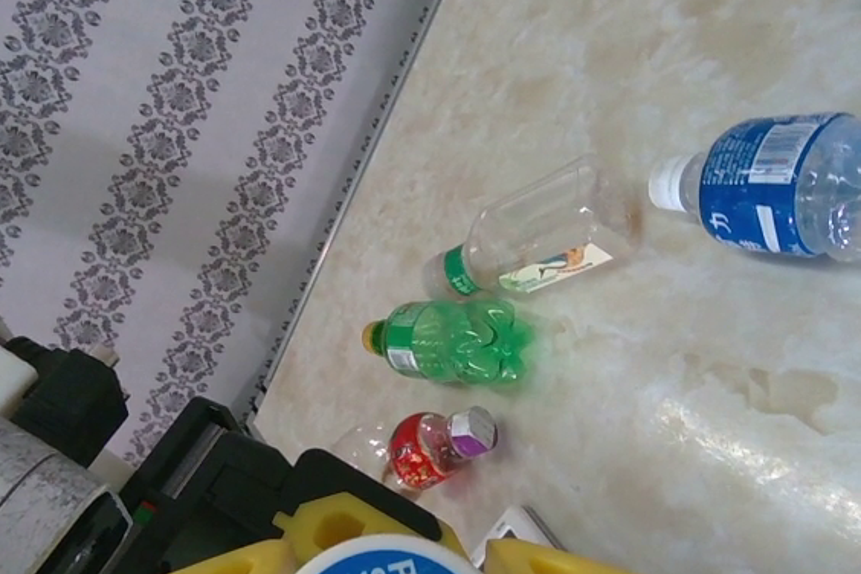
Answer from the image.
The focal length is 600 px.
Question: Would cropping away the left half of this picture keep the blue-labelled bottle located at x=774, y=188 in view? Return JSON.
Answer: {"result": "yes"}

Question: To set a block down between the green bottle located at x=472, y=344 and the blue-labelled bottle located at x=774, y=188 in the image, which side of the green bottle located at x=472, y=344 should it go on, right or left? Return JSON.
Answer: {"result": "right"}

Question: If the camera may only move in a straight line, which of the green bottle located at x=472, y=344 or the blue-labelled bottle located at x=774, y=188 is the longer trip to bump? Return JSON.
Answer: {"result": "the green bottle"}

